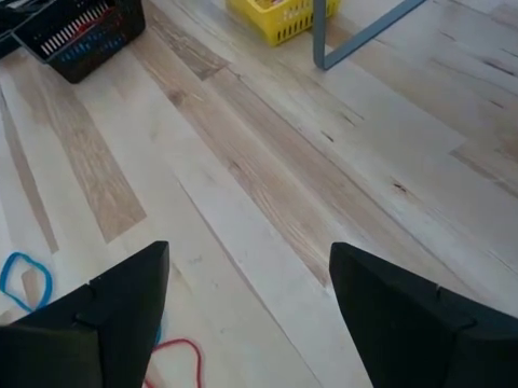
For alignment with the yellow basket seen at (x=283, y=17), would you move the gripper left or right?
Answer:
Right.
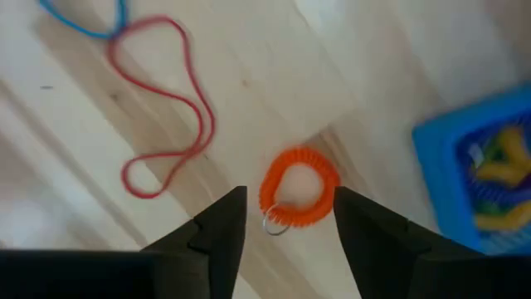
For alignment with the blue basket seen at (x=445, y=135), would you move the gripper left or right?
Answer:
Right.
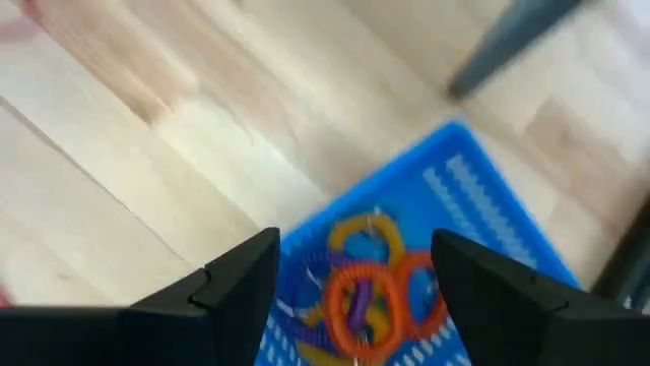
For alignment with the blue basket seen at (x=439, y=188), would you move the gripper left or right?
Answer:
Right.
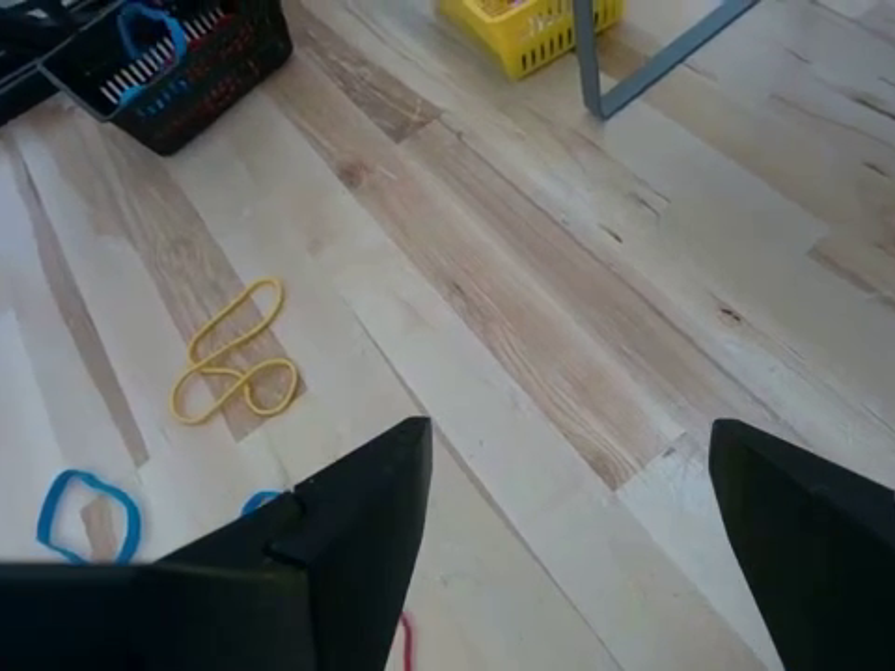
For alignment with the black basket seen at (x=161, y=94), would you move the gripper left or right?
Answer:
Left.
